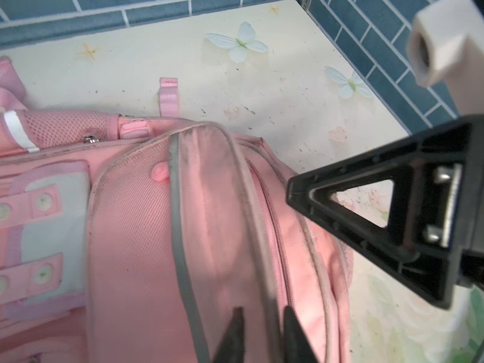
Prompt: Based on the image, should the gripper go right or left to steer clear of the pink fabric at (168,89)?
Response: right

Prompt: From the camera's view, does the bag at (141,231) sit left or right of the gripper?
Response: left

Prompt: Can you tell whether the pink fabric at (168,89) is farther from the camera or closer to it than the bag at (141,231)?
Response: farther

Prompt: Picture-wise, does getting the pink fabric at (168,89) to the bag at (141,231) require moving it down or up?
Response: down

